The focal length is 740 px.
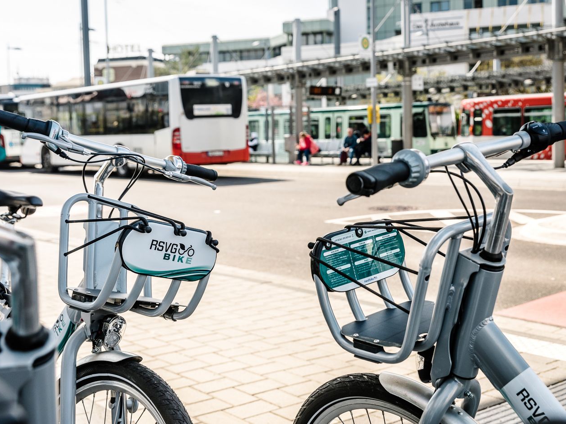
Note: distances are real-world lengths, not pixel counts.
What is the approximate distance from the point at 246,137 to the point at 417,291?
73.3 ft

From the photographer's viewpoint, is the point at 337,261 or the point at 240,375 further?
the point at 240,375

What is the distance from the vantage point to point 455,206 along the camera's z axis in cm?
1361

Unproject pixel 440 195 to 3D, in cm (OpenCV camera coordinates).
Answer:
(333, -34, 1569)

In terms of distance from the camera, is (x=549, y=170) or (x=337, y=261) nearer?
(x=337, y=261)

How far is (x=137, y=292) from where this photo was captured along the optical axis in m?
2.28

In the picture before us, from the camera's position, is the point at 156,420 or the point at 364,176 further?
the point at 156,420

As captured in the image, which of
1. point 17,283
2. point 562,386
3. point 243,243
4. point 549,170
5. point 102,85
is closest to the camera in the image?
point 17,283

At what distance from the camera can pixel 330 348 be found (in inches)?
191

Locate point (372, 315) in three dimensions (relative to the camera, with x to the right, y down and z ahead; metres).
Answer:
(0.27, 0.32, 2.27)

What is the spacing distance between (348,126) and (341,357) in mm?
33305

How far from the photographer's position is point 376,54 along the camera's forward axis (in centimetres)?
2657

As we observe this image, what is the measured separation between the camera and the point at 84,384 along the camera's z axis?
253 cm

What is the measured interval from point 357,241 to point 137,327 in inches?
145

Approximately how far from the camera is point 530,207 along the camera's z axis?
43.2 feet

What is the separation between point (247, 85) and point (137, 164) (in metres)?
30.3

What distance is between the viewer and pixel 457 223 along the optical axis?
186 cm

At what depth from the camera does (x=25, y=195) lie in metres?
2.75

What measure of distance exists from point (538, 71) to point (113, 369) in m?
38.9

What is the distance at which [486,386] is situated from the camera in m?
4.11

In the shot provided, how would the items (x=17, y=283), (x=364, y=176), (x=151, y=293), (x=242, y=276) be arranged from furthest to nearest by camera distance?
(x=242, y=276) → (x=151, y=293) → (x=364, y=176) → (x=17, y=283)

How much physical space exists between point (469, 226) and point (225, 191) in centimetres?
1635

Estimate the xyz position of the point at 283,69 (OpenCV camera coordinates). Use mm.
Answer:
(1, -5774, 30159)
